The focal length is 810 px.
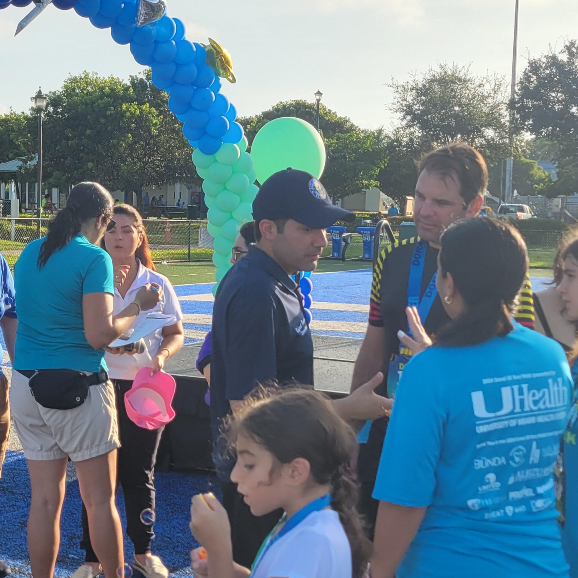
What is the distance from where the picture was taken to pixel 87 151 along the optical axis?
48314 millimetres

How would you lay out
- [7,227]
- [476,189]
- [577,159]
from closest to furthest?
[476,189] < [7,227] < [577,159]

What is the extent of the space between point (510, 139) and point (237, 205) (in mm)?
44142

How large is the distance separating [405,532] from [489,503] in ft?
0.63

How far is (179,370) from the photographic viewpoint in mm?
8730

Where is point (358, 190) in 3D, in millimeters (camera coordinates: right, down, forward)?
(4781, -6830, 57647)

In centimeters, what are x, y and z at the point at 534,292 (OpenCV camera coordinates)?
(97, 2, 330)

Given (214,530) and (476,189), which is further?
(476,189)

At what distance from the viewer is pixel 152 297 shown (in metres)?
4.05

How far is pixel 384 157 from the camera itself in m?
55.9

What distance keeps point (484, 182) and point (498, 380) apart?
4.11 ft

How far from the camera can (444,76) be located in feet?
162

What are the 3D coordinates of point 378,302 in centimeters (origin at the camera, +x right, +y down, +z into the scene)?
(34, 5, 308)

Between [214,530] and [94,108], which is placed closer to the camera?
[214,530]

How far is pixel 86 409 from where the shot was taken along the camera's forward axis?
3.41 meters

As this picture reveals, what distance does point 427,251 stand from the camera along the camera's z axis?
2.93 meters

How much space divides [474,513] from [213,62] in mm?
7192

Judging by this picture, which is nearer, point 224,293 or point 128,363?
point 224,293

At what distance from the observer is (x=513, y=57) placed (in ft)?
234

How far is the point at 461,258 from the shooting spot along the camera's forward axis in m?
1.87

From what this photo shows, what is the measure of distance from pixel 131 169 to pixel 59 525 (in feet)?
151

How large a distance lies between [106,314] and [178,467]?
8.83 ft

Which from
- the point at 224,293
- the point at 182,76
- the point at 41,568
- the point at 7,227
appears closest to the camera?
the point at 224,293
